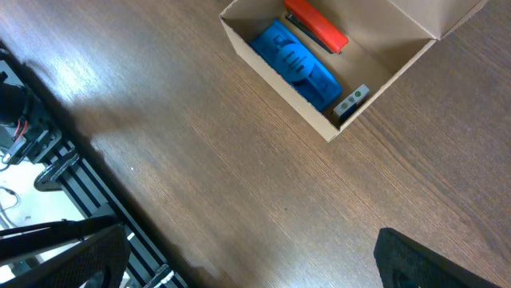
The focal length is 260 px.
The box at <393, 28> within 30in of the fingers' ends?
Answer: yes
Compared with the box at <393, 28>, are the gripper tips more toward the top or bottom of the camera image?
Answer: bottom
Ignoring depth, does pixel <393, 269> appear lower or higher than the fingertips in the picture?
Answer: lower
